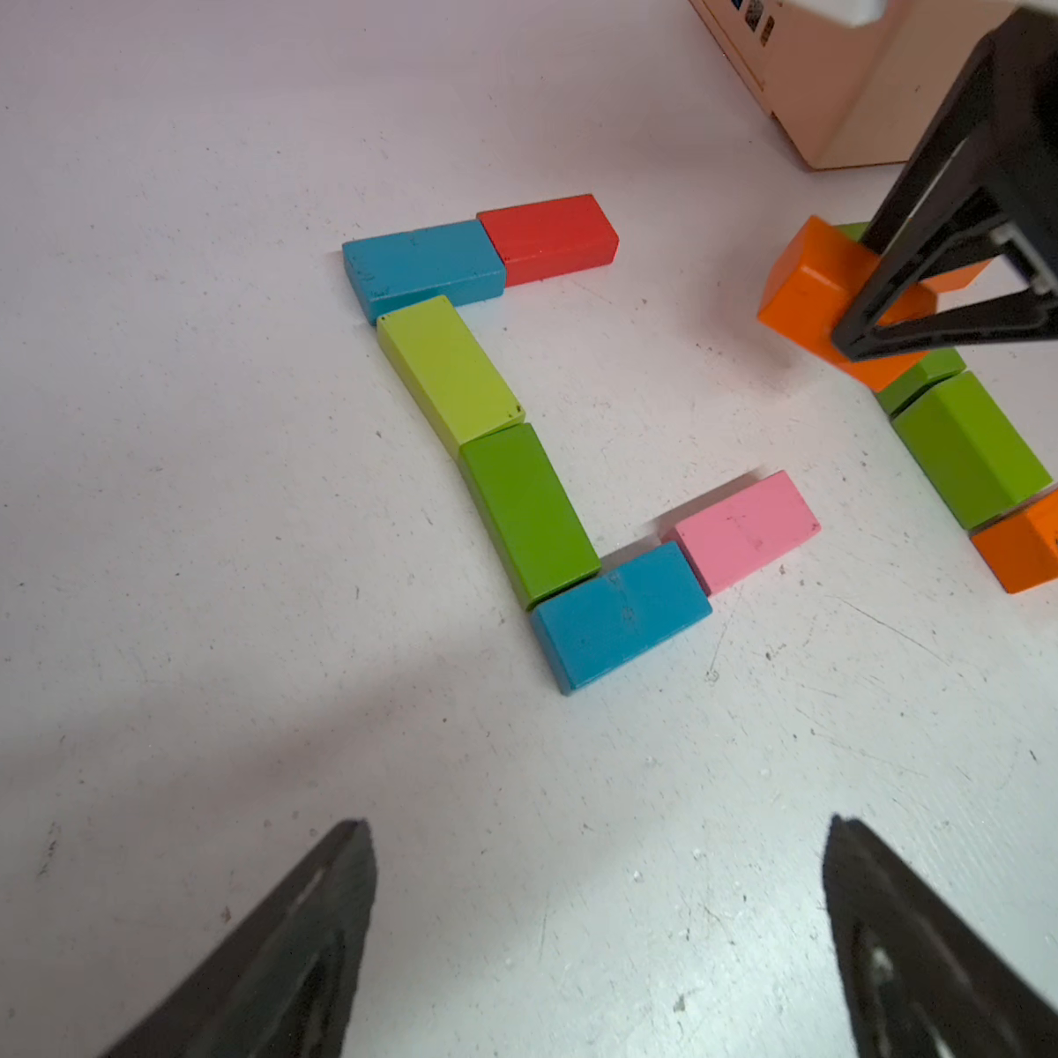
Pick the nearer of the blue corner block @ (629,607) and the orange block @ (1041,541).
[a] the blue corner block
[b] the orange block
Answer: a
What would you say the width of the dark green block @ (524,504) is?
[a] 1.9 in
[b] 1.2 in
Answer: b
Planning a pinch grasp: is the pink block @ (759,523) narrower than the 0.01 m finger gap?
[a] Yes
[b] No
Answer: b
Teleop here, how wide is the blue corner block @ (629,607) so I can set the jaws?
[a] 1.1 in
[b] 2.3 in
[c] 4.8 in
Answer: a
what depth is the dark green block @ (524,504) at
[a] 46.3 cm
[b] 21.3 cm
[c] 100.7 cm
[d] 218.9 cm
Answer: b
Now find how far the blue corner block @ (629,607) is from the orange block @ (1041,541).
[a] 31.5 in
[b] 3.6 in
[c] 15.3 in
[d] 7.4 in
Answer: d
